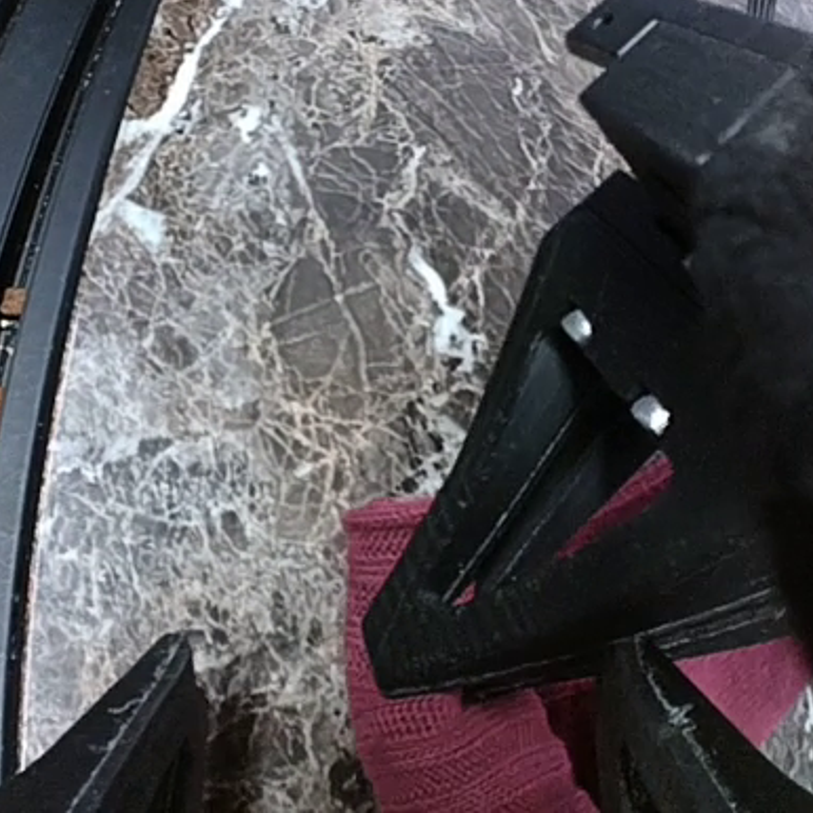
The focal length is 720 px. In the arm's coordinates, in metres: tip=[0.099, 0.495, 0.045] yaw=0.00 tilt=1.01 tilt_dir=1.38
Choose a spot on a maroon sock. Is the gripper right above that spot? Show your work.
Maroon sock: pixel (466, 738)
Where the gripper would land: (396, 675)
Offset right in the image ≈ 0.014 m
Offset up in the image ≈ -0.011 m
Image right, in the arm's axes = (cos(yaw), sin(yaw)) = (cos(0.00), sin(0.00)) = (1.000, 0.000)
Image up, in the arm's axes = (-sin(yaw), cos(yaw)) = (0.000, 1.000)
Move = offset right · image right + offset up · image up = 0.014 · (1.000, 0.000) + (-0.011) · (0.000, 1.000) = (0.014, -0.011) m
Target = tip + move = (0.099, 0.495) + (0.014, -0.011) = (0.113, 0.484) m
Distance to move = √(0.014² + (-0.011)²) = 0.018 m
Lined up (within 0.02 m)? 0.018 < 0.02, so yes
